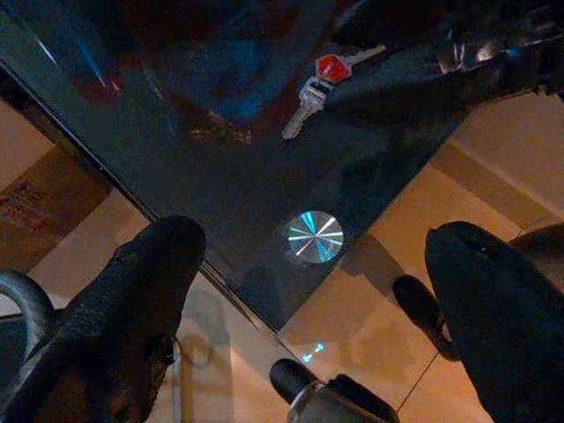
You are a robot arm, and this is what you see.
Which is the more faraway one, the spot at [307, 56] or the spot at [243, 263]? Return JSON. -> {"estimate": "spot at [307, 56]"}
The spot at [307, 56] to the spot at [243, 263], how far? Give it in mm. A rough figure will do. Return JSON. -> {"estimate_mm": 138}
Roughly how far is the spot at [287, 261] from the spot at [176, 398] in the actual scene? Give it in mm. A rough figure will do. Return JSON. -> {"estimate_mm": 617}
I'd like the distance from the camera to the spot at [140, 111]. Give it in mm. A rough figure will do. Return JSON. -> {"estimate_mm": 227}
